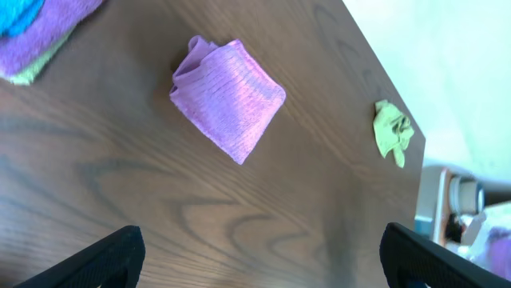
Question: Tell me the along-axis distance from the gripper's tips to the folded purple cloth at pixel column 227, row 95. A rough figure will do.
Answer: roughly 10 inches

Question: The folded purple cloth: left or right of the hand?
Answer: left

